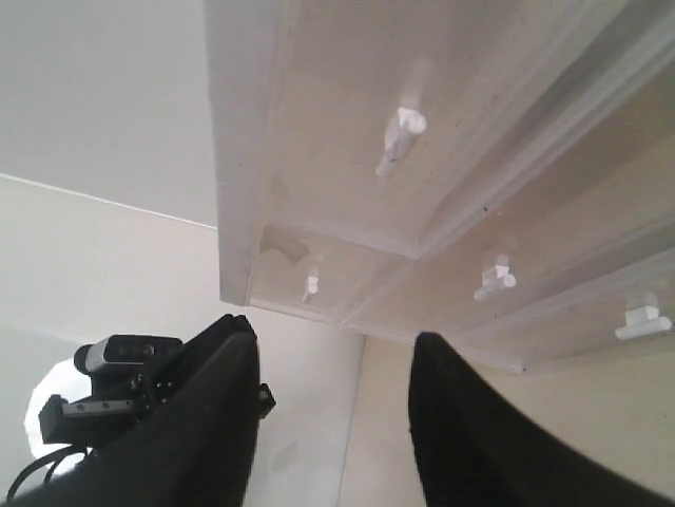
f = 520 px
[request] Is the gap between the camera and the spot at <285, 264> smaller than 0.1 m? Write 1 for yes and 0 for no.
[reply] 0
[request] Is the gap between the camera and the spot at <362, 439> smaller than 1 m? Write 1 for yes and 0 for no.
[reply] 1
[request] Is the gap between the camera and the spot at <578, 404> smaller than 0.2 m? Write 1 for yes and 0 for no.
[reply] 0
[request] Is the gap between the camera and the spot at <628, 123> smaller than 0.07 m? Write 1 for yes and 0 for no.
[reply] 0
[request] Is the gap between the camera and the spot at <612, 477> smaller than 0.04 m? Write 1 for yes and 0 for no.
[reply] 0
